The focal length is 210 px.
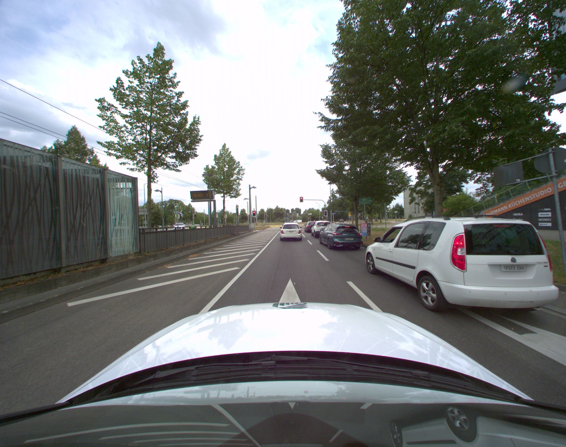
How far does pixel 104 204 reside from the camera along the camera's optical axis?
6.10 metres

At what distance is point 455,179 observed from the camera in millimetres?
55554

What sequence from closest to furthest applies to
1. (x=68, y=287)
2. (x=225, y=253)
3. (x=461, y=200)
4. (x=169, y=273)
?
(x=68, y=287) < (x=169, y=273) < (x=225, y=253) < (x=461, y=200)

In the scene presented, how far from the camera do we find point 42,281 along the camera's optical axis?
14.4 ft

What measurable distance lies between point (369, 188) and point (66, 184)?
633 inches

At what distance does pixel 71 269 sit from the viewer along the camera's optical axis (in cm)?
519

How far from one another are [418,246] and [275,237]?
1639cm

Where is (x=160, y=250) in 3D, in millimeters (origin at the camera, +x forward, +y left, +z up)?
(8730, 5196, -1167)

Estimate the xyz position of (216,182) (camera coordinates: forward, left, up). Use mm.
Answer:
(18731, 6198, 3469)

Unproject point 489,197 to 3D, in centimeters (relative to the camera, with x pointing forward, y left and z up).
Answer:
(4779, -4562, 551)

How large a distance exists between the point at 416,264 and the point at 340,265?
11.7 feet

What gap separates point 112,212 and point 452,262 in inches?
329

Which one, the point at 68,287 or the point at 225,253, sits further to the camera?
the point at 225,253

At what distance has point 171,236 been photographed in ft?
30.8

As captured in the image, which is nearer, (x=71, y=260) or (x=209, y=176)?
(x=71, y=260)

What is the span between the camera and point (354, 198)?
733 inches

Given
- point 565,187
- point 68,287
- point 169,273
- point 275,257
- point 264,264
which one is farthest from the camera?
point 565,187

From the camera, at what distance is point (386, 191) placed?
1601 centimetres

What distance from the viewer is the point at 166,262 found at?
7728 millimetres

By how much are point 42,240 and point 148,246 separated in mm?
3362

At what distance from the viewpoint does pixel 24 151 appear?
4.31 meters

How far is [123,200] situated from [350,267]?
7.65 metres

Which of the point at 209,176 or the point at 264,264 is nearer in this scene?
the point at 264,264
